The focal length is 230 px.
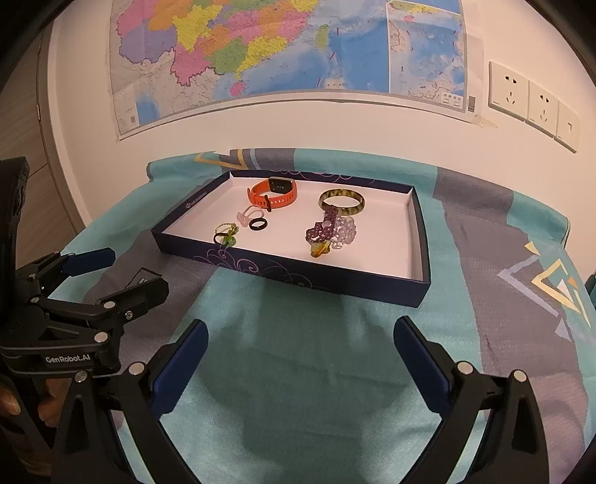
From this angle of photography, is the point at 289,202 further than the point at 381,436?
Yes

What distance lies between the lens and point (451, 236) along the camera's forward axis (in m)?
0.242

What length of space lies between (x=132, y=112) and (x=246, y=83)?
1.343 feet

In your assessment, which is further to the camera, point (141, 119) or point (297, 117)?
point (141, 119)

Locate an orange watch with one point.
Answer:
(273, 192)

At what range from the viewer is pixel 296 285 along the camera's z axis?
0.665ft

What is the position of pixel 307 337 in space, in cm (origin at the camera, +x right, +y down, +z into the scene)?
(0.6, 6.0, 16.4)

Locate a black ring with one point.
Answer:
[258,223]

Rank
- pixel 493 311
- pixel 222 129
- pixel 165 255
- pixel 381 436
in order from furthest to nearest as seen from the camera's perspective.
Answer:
1. pixel 222 129
2. pixel 165 255
3. pixel 493 311
4. pixel 381 436

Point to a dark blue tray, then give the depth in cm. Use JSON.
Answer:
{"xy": [298, 273], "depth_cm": 19.1}

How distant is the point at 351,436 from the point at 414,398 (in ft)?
0.161

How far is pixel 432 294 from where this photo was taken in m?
0.182

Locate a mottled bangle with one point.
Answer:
[341, 201]

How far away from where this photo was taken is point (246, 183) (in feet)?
1.200

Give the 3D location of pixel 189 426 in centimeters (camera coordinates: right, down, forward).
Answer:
(-7.5, 11.4, 11.0)

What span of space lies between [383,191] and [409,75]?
211 millimetres

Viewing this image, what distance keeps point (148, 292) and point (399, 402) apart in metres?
0.176

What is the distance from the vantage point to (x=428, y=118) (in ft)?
0.922

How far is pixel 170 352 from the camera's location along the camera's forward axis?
0.246ft

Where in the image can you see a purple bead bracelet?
[324,227]

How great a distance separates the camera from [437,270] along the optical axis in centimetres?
20.4

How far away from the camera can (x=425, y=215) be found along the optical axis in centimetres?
27.8
